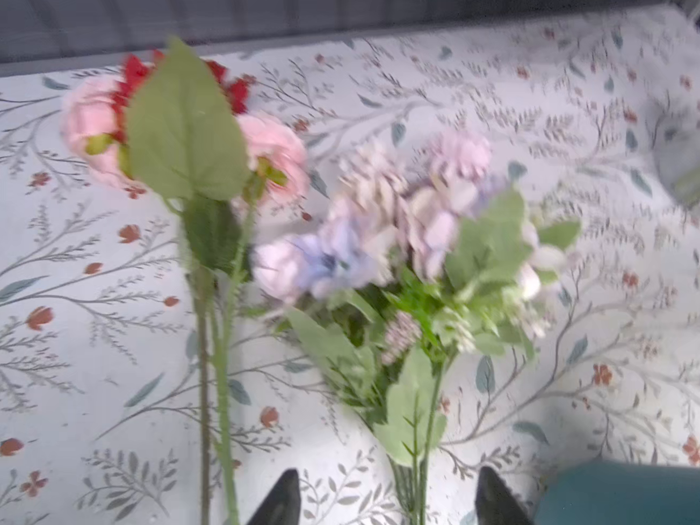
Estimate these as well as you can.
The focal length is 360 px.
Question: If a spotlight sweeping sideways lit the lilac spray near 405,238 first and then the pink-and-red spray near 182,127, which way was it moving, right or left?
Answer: Left.

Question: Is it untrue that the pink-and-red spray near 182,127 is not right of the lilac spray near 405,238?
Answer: No.

